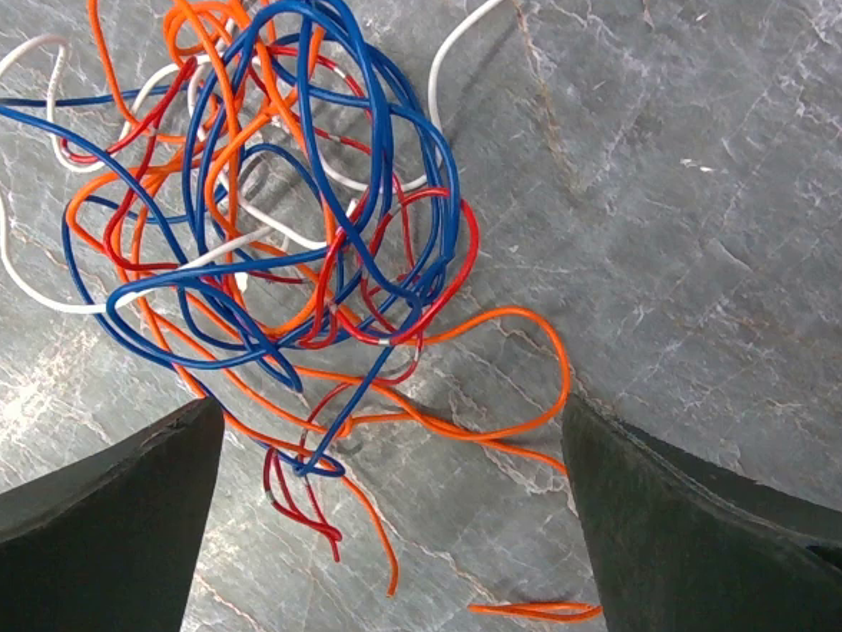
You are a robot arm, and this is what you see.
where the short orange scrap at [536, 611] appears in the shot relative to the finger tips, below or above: below
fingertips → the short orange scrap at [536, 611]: 0.09 meters
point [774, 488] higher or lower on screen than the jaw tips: lower
